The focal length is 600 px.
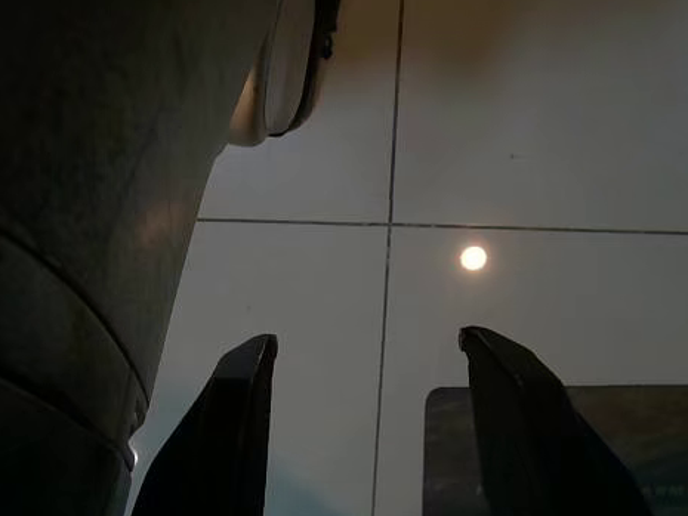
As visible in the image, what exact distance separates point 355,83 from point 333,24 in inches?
2.20

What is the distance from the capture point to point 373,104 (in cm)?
55.3

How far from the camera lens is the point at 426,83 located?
1.786 ft

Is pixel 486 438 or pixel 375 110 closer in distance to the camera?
pixel 486 438

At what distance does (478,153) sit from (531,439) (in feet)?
1.699

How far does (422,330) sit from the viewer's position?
0.642 metres

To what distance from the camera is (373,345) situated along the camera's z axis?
65.0 centimetres

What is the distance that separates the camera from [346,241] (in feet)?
1.990

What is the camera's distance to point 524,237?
60.2cm

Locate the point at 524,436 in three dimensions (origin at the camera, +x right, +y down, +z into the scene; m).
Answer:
(0.024, 0.024, 0.081)

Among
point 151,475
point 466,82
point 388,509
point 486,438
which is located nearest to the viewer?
point 151,475

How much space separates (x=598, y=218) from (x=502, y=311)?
0.434 ft

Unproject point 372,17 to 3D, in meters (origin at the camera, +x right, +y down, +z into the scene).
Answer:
(0.024, -0.210, 0.521)

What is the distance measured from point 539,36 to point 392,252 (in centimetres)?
23.9

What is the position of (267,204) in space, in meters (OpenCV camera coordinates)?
(-0.076, -0.053, 0.592)

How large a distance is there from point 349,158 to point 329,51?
10.2 centimetres

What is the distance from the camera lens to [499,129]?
56.1 cm

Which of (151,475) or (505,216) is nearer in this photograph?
(151,475)

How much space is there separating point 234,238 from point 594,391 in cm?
42.3

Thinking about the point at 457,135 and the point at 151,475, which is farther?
the point at 457,135

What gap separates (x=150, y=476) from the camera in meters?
0.074

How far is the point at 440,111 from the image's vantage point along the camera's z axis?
55.5 cm

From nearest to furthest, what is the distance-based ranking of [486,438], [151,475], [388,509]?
[151,475], [486,438], [388,509]
